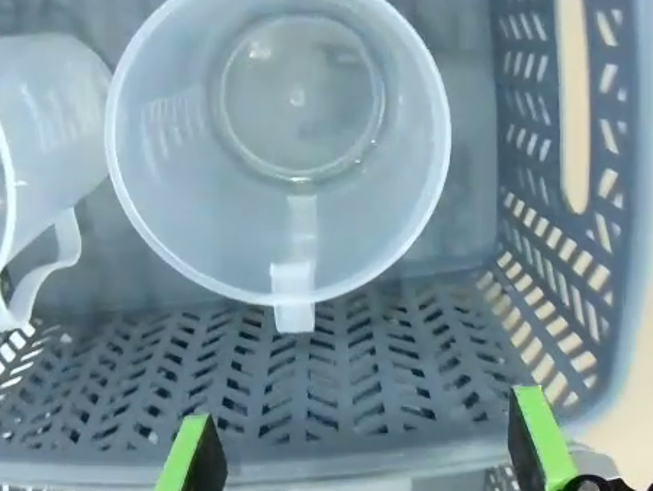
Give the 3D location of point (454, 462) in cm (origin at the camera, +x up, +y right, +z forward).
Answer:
(-7.4, 4.5, 16.7)

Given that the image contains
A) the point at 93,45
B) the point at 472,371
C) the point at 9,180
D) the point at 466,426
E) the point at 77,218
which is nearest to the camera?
the point at 9,180

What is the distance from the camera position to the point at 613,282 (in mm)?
158

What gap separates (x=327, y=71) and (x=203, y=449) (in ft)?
0.585

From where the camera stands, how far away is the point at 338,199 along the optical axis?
0.227 metres

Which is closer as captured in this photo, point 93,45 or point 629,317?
point 629,317

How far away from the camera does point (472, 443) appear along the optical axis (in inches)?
6.61

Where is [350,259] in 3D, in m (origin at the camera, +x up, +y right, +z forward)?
(-0.004, 0.007, 0.163)

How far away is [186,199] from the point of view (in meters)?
0.178

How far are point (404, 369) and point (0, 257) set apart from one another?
0.159 meters

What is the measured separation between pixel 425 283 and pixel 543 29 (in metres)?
0.140

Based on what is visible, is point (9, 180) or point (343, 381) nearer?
point (9, 180)

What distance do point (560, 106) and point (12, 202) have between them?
0.193m

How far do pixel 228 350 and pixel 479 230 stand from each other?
14.1cm

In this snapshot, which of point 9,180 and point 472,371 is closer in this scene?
point 9,180

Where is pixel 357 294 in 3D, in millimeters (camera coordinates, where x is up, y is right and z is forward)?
(-25, 16, 270)

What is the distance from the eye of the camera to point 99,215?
0.858ft

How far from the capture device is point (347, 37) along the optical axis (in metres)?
0.233

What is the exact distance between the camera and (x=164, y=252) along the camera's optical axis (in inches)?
5.89

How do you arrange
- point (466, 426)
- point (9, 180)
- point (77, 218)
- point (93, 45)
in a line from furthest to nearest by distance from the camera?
point (77, 218) > point (93, 45) > point (466, 426) > point (9, 180)

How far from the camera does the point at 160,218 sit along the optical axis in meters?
0.157

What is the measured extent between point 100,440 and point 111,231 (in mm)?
119

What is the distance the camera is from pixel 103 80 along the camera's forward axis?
0.222 metres
